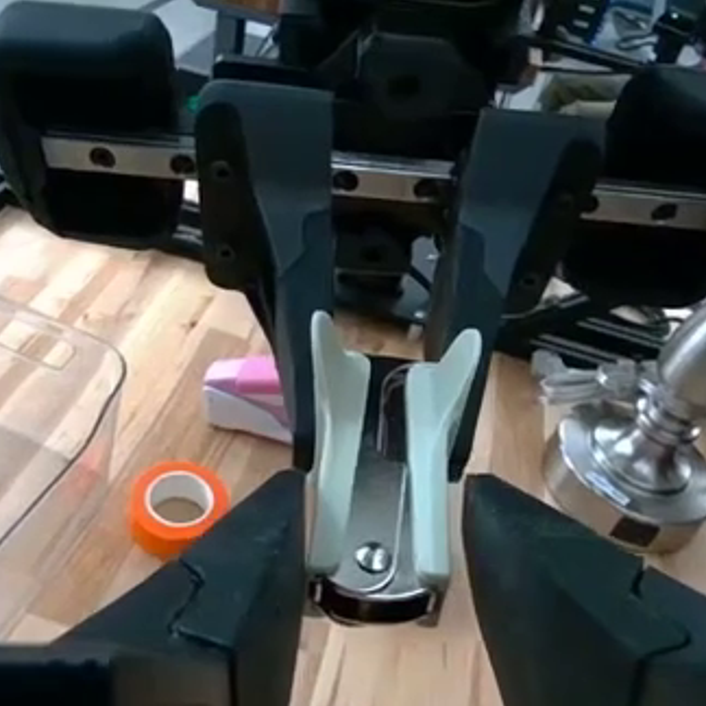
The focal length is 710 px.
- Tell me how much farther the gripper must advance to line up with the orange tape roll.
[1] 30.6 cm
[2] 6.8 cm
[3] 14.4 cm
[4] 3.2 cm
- 1
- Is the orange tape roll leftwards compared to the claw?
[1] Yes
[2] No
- 1
